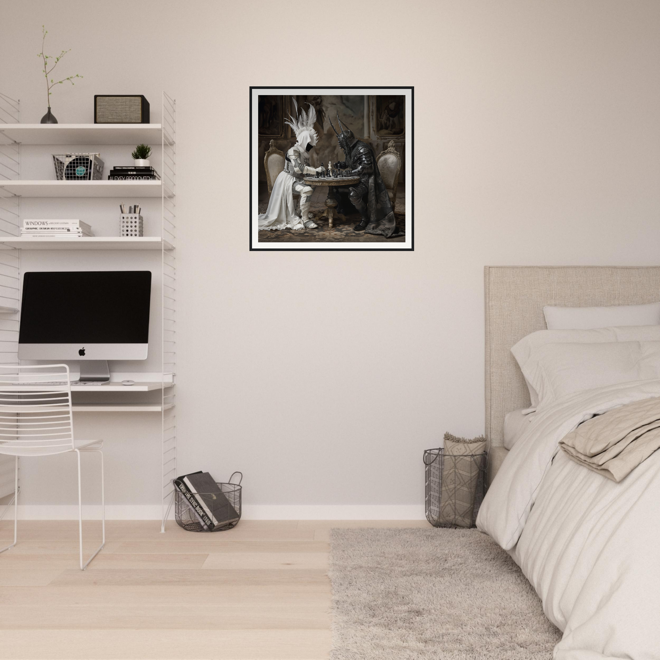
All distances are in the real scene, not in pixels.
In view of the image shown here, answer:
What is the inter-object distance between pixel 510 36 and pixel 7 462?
348 cm

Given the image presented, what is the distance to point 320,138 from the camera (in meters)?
3.17

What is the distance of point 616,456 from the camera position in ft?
5.45

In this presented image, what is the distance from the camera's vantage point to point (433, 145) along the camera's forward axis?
124 inches

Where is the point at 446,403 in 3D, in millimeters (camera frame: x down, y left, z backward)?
(392, -619, -3137)

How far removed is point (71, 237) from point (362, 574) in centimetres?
208

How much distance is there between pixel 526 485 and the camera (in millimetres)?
2104

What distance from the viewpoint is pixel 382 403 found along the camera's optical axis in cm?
314

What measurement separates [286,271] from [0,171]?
1.62 m

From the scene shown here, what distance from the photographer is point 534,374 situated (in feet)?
8.93

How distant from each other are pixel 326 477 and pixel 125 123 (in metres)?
2.09

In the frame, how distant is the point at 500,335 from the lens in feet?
10.1

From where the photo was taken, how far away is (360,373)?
10.3 feet

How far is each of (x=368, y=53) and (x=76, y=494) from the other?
2825 millimetres

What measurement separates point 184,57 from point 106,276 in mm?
1249

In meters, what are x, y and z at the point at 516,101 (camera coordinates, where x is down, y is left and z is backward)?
(-1.23, -1.00, -3.15)

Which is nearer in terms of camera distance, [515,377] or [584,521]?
[584,521]

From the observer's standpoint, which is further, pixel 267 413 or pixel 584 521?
pixel 267 413

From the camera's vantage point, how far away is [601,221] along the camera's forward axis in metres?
3.14

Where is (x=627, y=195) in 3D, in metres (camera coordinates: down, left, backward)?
(-0.72, -1.60, -3.15)

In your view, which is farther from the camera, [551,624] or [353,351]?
[353,351]
